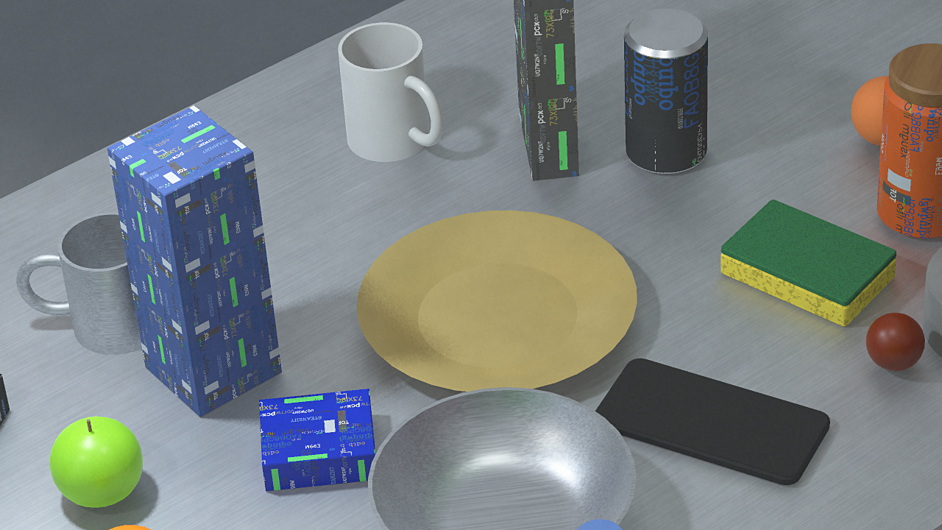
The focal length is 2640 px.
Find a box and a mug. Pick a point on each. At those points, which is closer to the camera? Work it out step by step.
Box: at (196, 258), depth: about 185.5 cm
Mug: at (386, 93), depth: about 212.0 cm
Depths: 185.5 < 212.0
Answer: box
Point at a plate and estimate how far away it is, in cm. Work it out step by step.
Position in the image: (497, 301)
Edge pixels: (357, 306), (636, 293)
Apparent span = sqrt((636 - 357)^2 + (306 - 293)^2) = 279 px
True span: about 21.1 cm
Depth = focal length * true span / apparent span = 2640 * 21.1 / 279 = 199.7 cm
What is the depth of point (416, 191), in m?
2.132
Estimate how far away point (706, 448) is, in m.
1.874
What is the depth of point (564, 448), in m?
1.869
